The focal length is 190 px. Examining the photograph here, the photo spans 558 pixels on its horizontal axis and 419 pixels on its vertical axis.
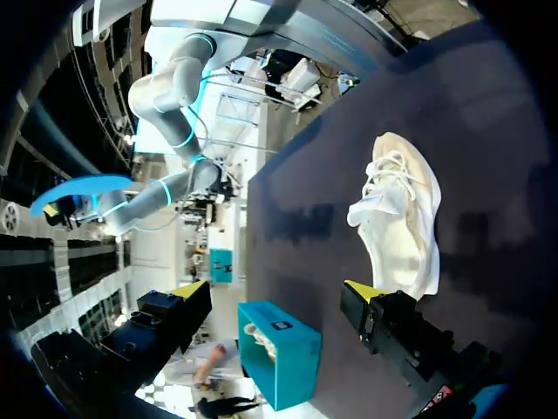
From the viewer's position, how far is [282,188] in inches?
27.40

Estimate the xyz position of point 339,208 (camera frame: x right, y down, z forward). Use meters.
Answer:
(0.149, -0.013, 0.426)

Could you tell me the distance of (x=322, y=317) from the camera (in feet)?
1.412

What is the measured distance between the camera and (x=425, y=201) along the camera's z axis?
0.204m

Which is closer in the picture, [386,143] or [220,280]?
[386,143]

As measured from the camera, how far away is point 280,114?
256.3 centimetres

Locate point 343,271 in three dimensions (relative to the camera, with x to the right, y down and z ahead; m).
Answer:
(0.153, 0.132, 0.392)

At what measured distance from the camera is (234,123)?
3.245m

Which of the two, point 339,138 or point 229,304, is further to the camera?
point 229,304

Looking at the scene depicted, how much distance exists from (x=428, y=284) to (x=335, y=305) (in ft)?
0.832

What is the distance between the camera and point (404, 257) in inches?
8.51

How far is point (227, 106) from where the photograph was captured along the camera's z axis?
2892mm

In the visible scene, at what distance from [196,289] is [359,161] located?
402 mm

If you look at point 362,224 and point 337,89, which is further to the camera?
point 337,89

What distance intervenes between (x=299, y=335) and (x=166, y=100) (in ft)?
2.251

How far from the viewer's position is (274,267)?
2.320 ft

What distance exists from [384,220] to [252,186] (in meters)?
0.865
